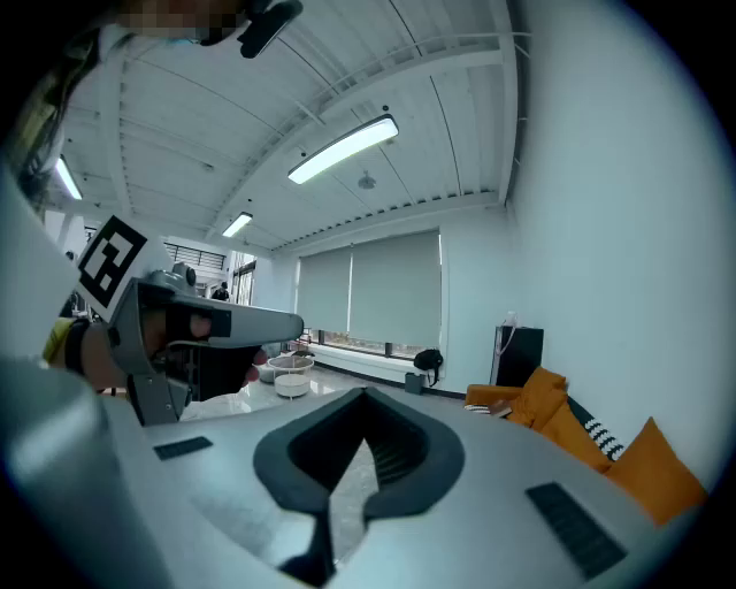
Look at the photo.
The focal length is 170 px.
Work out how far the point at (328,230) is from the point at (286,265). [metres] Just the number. 1.658
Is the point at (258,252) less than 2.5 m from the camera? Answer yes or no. no
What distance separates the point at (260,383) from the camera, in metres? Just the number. 2.249
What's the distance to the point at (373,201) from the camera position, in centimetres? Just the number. 252.2
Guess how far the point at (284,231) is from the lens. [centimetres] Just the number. 350.1
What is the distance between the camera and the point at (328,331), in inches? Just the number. 149.8
